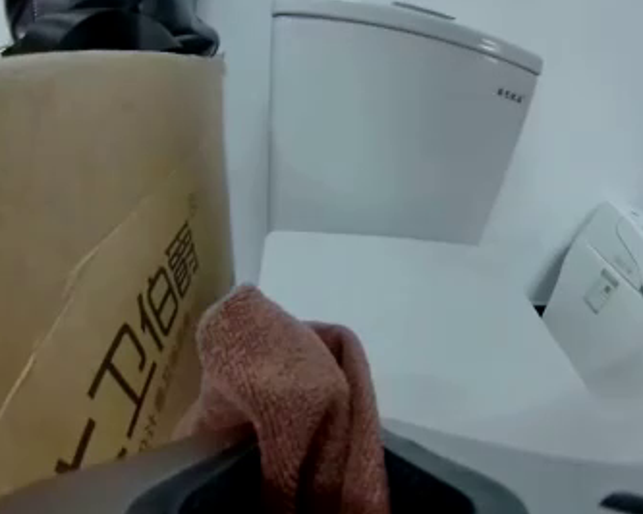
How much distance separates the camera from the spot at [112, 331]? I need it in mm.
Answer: It's about 188 millimeters away.
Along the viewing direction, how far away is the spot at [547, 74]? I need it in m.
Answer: It's roughly 0.488 meters from the lens.
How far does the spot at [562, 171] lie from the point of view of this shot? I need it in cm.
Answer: About 61.2 centimeters.
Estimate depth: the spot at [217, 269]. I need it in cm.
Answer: It's roughly 49.0 centimeters from the lens.
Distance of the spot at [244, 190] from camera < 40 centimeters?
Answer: nope
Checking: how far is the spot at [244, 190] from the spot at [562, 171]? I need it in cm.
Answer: That's roughly 77.9 centimeters.
